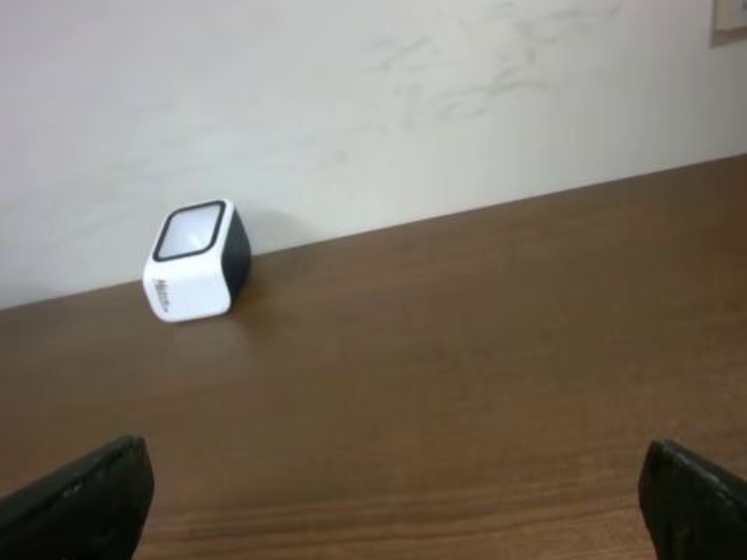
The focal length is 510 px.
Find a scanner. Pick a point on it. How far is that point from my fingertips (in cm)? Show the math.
Where the fingertips would meet: pixel (392, 463), depth: about 9.5 cm
Scanner: pixel (193, 260), depth: about 51.6 cm
Forward = object depth - fingertip depth = 51.6 - 9.5 = 42.1 cm
Right of the fingertips: about -20.5 cm
Down from the fingertips: about -5.3 cm
Straight-line distance = sqrt(forward^2 + right^2 + down^2) = sqrt(42.1^2 + (-20.5)^2 + (-5.3)^2) = 47.1 cm
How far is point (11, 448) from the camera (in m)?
0.416
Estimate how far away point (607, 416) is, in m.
0.304
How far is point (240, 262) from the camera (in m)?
0.579
